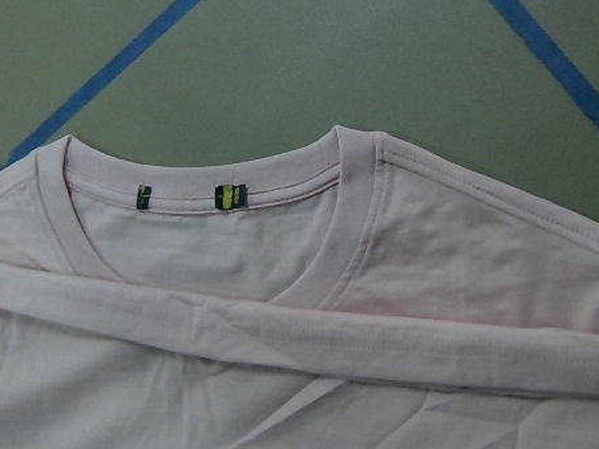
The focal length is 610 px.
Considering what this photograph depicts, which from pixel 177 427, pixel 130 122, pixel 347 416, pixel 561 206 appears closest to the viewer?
pixel 561 206

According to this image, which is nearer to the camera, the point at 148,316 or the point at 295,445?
the point at 295,445

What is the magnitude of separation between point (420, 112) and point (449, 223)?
0.054m

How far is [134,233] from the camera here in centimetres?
32.9

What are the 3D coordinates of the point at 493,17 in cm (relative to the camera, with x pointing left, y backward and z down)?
(-8.8, -27.3, -9.4)

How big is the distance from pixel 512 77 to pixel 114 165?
0.207 metres

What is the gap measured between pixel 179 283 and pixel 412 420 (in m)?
0.133

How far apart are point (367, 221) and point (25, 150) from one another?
20.1 centimetres

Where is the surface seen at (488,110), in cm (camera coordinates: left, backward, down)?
(-8.5, -27.1, -5.1)

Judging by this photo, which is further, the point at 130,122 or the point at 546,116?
the point at 130,122

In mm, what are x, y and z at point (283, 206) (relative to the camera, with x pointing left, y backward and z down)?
(8, -302, -9)

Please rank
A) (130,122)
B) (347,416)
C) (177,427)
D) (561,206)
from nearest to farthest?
(561,206) → (347,416) → (177,427) → (130,122)

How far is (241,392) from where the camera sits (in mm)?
304

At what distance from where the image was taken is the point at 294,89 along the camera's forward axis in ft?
0.999

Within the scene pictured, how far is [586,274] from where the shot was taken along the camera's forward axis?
25.4 centimetres

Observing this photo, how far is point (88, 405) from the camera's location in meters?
0.332

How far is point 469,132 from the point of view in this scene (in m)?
0.274

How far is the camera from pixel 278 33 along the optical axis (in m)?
0.309

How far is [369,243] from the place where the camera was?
0.286 m

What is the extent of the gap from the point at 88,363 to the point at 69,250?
0.061 meters

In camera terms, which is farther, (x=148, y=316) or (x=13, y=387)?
(x=13, y=387)

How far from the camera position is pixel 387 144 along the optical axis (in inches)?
11.27
